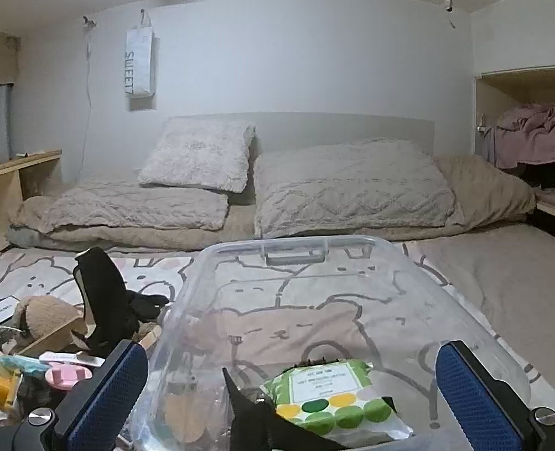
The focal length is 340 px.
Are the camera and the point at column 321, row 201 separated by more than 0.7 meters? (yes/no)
yes

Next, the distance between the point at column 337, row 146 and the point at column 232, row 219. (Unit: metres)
0.50 meters

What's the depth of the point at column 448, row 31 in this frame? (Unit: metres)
1.25 meters

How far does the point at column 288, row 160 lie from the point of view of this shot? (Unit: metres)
1.23 meters

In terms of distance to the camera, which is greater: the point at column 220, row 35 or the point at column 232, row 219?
the point at column 220, row 35

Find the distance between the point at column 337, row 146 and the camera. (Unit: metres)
1.27 meters

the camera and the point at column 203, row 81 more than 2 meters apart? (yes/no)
no

